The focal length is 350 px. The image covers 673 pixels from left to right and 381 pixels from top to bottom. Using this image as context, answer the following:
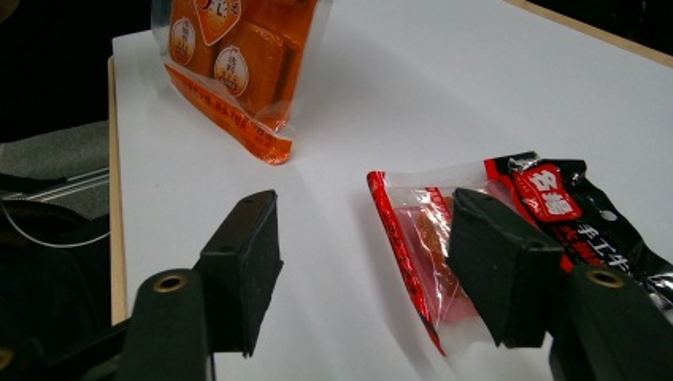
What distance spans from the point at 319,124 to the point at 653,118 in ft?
0.915

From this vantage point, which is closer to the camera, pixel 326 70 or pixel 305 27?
pixel 305 27

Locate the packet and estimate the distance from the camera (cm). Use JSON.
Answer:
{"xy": [421, 221], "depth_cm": 19.9}

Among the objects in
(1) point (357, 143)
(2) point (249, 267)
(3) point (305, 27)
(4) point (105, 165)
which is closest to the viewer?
(2) point (249, 267)

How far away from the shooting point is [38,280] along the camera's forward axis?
27.2 cm

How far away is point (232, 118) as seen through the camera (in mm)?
277

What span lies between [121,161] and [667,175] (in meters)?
0.408

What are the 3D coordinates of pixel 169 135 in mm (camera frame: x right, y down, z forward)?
(-143, -47, 296)

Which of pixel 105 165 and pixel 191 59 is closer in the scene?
pixel 191 59

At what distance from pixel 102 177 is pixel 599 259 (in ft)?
4.669

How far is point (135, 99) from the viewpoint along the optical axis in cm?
33.8

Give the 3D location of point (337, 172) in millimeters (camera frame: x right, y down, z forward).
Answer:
(1, -14, 257)

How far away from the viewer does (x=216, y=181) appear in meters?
0.255

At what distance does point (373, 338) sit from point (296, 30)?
19.1 cm

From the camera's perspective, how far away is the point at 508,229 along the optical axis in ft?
0.252

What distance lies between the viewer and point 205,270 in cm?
6.9

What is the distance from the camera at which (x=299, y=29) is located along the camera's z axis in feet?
0.731

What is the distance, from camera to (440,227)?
19.2 centimetres
